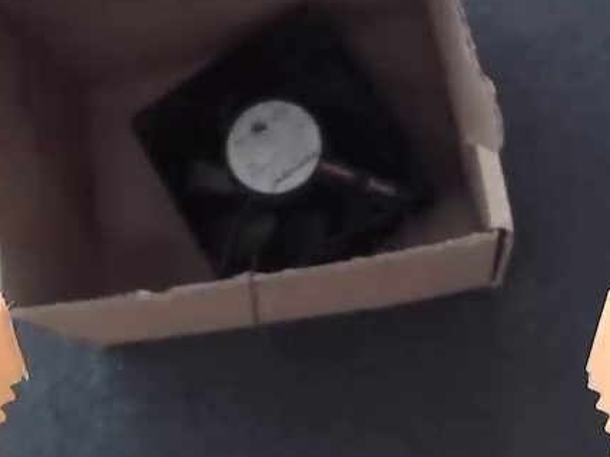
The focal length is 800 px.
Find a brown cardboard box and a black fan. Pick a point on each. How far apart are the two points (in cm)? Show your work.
Brown cardboard box: pixel (3, 42), depth ~ 29.0 cm
Black fan: pixel (282, 161), depth ~ 30.2 cm
Offset across the image ~ 12.1 cm
Depth offset = 30.2 - 29.0 = 1.2 cm
Straight-line distance = sqrt(offset across the image**2 + depth offset**2) = sqrt(12.1**2 + 1.2**2) = 12.2 cm
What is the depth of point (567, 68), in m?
0.328
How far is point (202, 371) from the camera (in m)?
0.322
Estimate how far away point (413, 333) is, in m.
0.310
